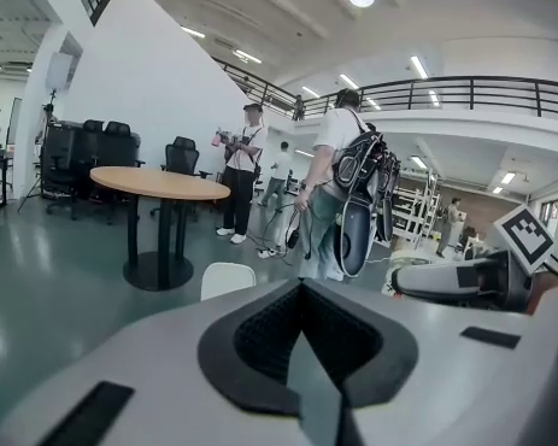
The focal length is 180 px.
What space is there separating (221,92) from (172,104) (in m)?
0.894

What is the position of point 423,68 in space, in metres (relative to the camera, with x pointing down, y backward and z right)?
(-4.506, -3.220, 4.295)

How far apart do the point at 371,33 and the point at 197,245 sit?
6306 millimetres

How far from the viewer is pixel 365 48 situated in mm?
3238

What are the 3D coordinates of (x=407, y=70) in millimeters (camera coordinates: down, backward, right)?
(-4663, -3620, 3999)

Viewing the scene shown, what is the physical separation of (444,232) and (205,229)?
18.239ft

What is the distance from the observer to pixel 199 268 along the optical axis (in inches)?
60.10

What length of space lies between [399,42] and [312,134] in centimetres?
345.6

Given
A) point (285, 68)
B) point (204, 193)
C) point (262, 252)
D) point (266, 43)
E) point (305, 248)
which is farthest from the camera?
point (285, 68)

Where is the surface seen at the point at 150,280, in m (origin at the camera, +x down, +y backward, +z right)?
(0.434, -1.187, -0.925)

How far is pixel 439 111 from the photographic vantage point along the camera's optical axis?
202.3 cm

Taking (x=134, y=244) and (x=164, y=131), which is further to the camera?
(x=164, y=131)

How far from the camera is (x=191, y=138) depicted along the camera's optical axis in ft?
9.050

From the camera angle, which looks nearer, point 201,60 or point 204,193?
point 204,193

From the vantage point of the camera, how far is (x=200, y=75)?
7.986 feet

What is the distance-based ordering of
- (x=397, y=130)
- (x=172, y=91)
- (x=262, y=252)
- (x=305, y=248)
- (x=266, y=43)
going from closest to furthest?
(x=305, y=248), (x=262, y=252), (x=172, y=91), (x=397, y=130), (x=266, y=43)

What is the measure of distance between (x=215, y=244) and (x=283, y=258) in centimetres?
77.4

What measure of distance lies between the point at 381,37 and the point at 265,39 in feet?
13.166

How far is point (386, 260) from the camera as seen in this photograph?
8.339 ft

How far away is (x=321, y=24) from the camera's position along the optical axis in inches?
138.13

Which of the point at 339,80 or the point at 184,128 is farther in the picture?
the point at 339,80

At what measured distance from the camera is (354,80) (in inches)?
200.76

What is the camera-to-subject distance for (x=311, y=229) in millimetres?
1153
